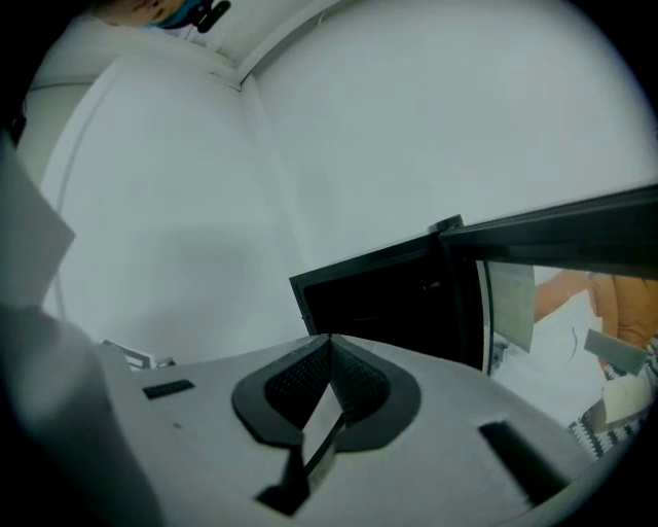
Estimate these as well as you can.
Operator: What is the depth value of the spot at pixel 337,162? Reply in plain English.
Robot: Around 610 millimeters.
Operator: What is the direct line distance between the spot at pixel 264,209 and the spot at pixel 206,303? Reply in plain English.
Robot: Approximately 565 millimeters.
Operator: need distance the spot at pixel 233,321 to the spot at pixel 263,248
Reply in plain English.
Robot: roughly 373 millimeters
